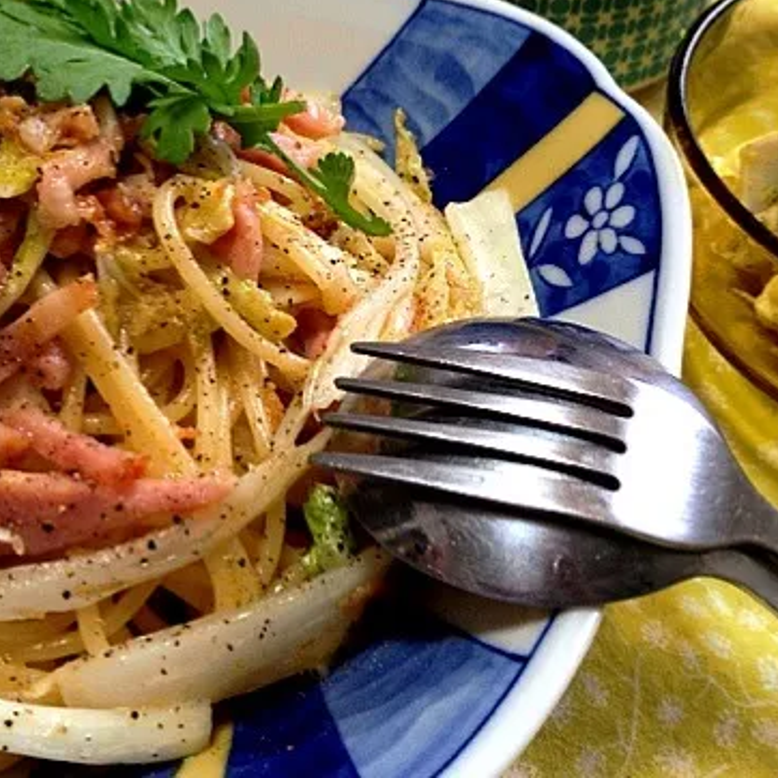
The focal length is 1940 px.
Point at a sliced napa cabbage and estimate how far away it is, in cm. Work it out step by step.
Position in the image: (493, 252)
Edge pixels: (471, 198), (519, 314)
Apparent size = sqrt((519 - 471)^2 + (314 - 198)^2) = 126 px
True size: about 2.7 cm
Depth = focal length * true size / apparent size = 1940 * 2.7 / 126 = 41.6 cm
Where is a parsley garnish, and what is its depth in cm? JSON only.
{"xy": [119, 61], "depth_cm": 38.2}
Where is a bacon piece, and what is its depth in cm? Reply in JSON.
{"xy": [39, 514], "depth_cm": 35.1}
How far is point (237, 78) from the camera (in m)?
0.392
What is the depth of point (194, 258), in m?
0.378
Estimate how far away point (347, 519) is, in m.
0.361
